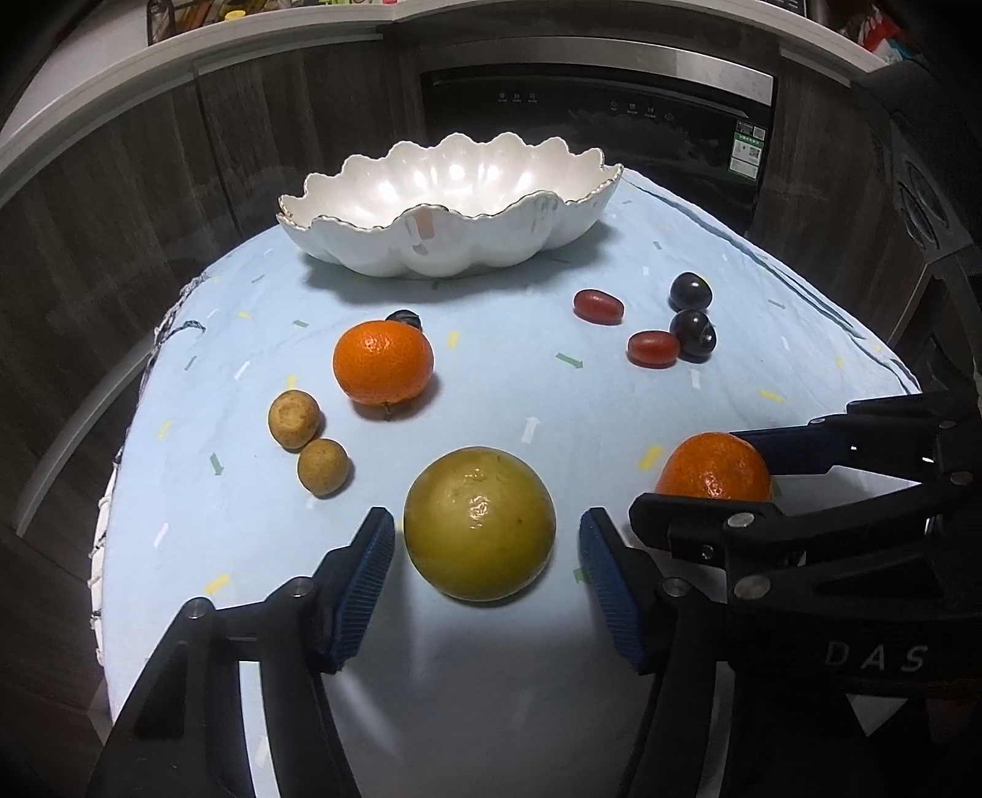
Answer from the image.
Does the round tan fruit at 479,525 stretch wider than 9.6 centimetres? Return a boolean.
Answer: false
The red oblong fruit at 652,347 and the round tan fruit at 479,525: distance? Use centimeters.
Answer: 13.8
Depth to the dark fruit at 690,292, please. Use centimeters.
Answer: 20.3
